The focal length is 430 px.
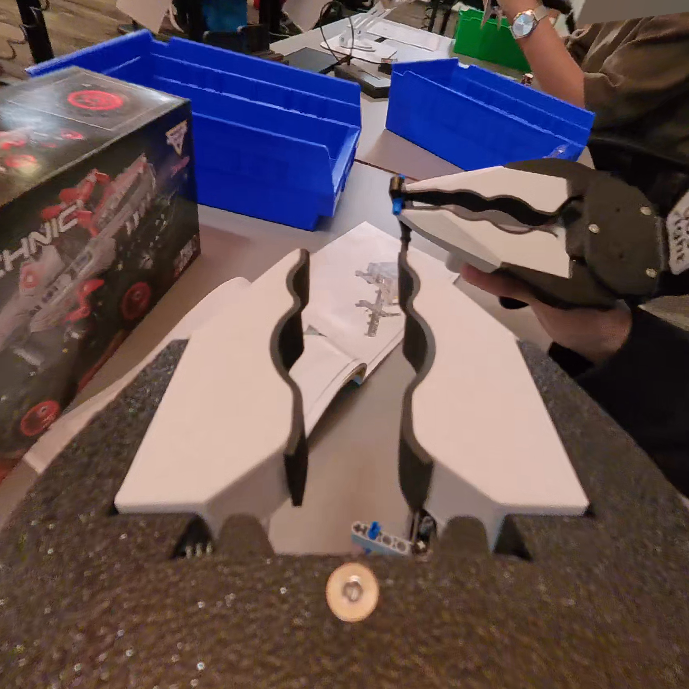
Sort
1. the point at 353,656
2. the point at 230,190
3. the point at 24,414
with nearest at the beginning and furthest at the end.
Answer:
the point at 353,656 < the point at 24,414 < the point at 230,190

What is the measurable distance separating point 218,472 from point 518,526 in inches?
1.80

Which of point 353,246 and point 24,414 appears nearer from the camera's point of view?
point 24,414

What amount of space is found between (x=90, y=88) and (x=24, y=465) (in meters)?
0.244

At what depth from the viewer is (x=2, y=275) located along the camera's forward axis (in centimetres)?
19.7

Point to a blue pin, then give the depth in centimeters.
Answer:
(375, 531), 22.9 centimeters

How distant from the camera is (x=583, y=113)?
658 mm

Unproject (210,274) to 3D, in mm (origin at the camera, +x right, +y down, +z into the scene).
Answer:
(-120, -66, 383)

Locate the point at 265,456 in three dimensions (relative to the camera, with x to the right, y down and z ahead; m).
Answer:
(-0.013, 0.018, 0.072)

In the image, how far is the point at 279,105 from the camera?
0.538 m

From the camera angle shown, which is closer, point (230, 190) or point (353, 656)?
point (353, 656)

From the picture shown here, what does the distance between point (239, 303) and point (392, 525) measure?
206 mm

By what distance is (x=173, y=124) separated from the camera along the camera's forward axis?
0.935 feet

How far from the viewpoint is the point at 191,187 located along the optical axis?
1.116ft

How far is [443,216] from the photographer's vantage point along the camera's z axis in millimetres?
224

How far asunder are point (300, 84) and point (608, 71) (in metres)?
0.702

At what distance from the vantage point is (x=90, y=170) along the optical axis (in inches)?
8.89

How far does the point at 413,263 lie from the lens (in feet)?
0.405
